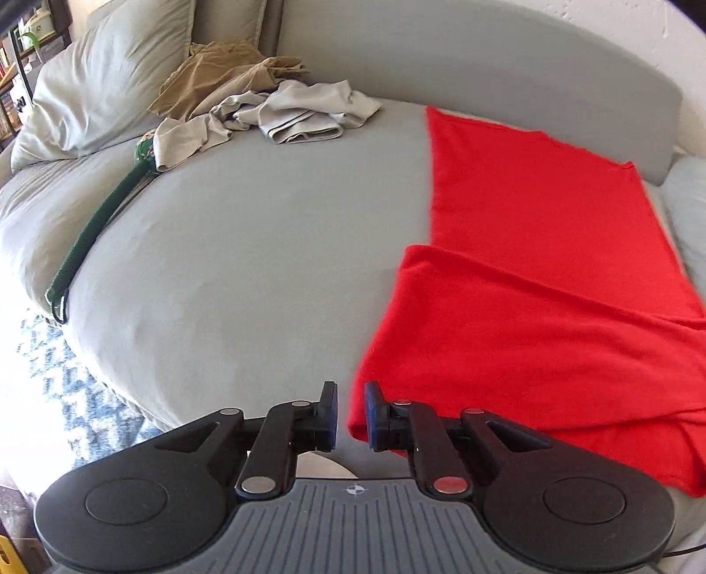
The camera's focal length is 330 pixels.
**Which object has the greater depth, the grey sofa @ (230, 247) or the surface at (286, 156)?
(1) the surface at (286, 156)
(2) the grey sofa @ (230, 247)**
1

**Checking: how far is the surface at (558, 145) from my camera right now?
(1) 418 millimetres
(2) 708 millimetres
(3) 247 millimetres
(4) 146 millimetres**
1

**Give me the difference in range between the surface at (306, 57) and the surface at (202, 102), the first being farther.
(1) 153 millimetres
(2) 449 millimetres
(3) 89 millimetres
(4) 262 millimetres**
3

